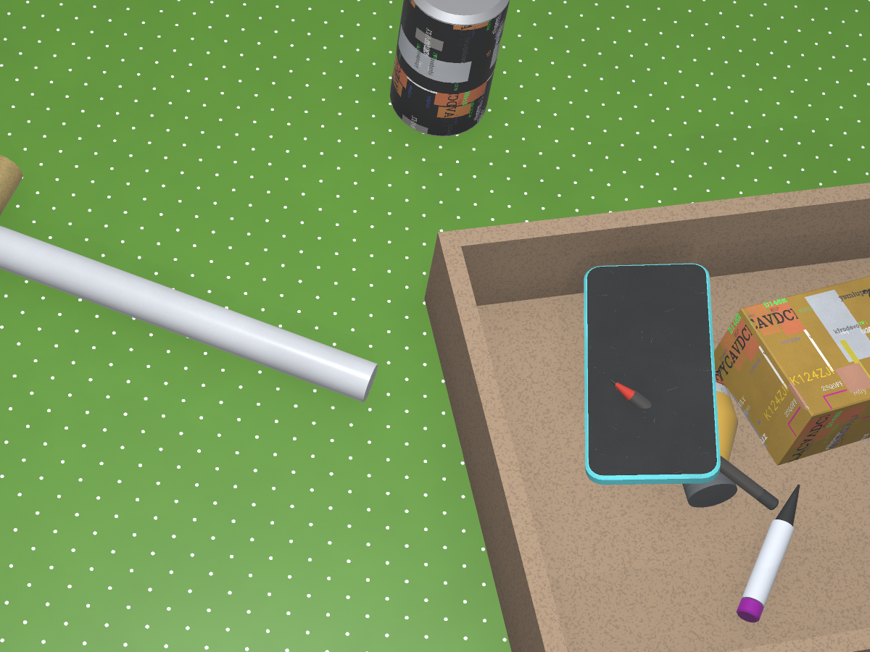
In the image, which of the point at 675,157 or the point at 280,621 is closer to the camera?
the point at 280,621

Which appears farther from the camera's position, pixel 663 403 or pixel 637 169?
pixel 637 169

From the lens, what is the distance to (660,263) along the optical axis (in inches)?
47.68

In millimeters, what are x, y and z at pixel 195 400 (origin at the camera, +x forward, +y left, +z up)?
(1153, 145, -45)

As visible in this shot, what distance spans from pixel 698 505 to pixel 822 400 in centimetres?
10.4

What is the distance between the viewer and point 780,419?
3.592 feet

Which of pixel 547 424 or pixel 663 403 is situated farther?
pixel 547 424

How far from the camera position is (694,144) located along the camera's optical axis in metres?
1.30

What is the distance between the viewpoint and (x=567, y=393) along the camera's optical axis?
118.2 cm

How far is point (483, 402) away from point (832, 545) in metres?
0.24

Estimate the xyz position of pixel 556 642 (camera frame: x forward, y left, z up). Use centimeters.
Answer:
(101.6, -6.5, -16.9)

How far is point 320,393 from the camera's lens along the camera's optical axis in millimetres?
1165

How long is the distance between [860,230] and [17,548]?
1.853ft

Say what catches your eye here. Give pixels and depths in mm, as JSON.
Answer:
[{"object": "phone", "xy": [657, 361], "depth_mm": 1117}]

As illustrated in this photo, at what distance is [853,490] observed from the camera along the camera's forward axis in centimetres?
116.8

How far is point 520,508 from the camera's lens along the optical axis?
1055 millimetres

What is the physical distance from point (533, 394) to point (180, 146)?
287 millimetres

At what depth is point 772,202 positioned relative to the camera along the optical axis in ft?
3.89
